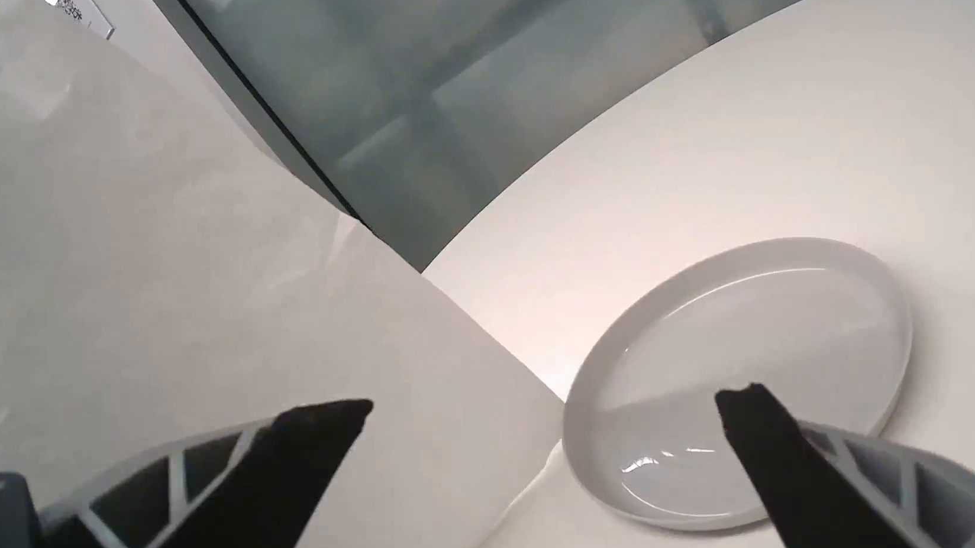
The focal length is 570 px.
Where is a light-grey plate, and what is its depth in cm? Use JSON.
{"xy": [806, 317], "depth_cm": 29.2}
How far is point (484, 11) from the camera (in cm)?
104.7
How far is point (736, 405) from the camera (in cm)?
10.0
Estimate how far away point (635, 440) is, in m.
0.298
